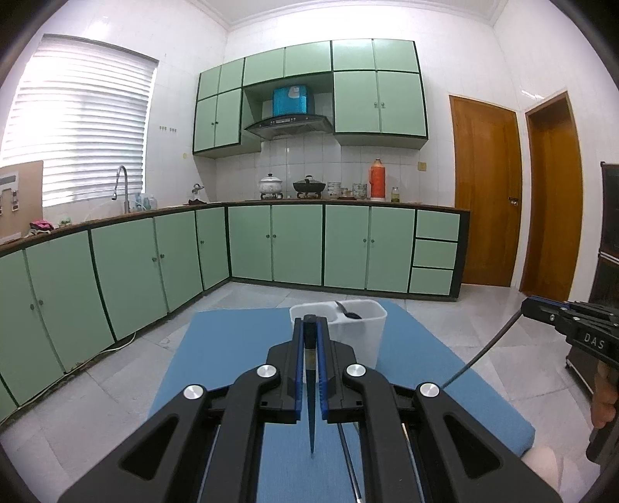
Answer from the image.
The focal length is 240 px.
Operator: Nearer to camera: the spot at pixel [457, 108], or the spot at pixel [205, 177]?
Robot: the spot at pixel [457, 108]
Operator: The spot at pixel [378, 162] is it farther from camera than the spot at pixel [207, 141]? Write 1 for yes and 0 for no.
Robot: 0
Operator: Work out how far the spot at pixel [484, 278] is from the camera's viewpoint.
Robot: 6.9 ft
